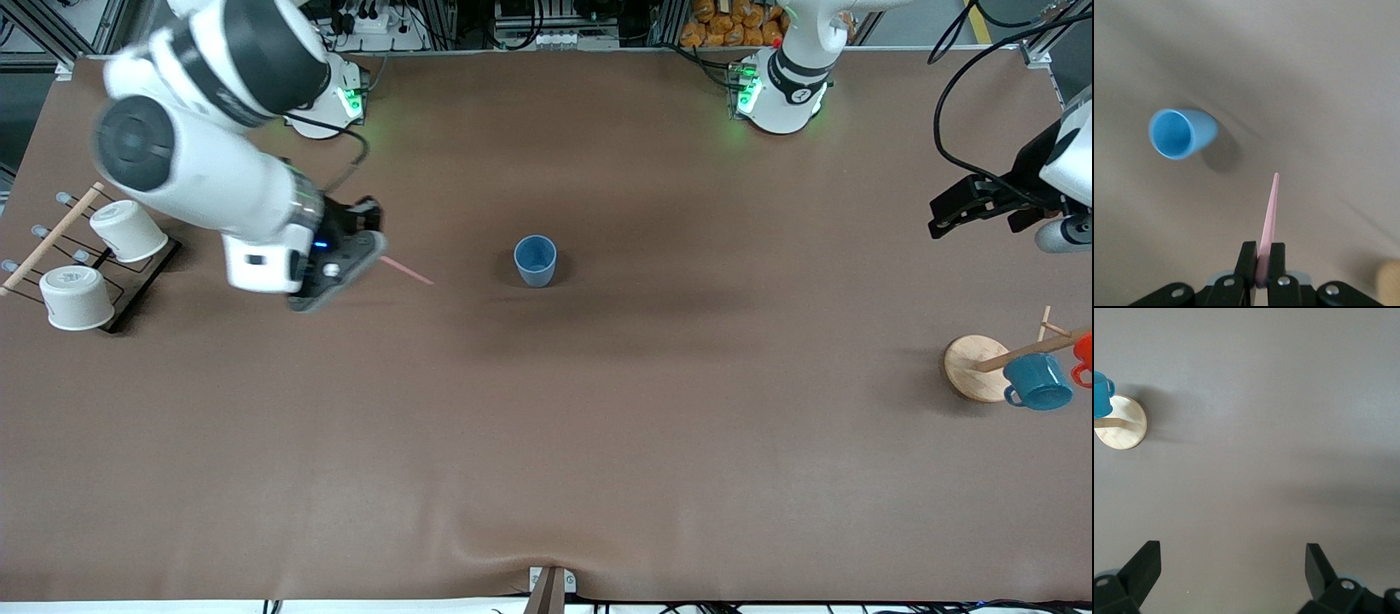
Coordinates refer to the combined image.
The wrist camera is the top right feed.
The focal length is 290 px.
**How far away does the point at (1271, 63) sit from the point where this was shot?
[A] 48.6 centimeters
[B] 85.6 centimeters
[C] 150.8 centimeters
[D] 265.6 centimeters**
[A]

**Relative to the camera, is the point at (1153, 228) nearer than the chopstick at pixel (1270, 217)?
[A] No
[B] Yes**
[A]

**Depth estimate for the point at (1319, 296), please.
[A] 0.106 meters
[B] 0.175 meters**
[A]

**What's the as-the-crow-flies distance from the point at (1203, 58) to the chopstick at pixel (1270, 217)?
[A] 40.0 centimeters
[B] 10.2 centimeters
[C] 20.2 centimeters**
[A]

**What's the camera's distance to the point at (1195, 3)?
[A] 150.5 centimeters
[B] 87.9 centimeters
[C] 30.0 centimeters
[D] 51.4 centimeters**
[D]

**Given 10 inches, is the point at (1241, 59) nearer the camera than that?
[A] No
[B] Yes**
[A]

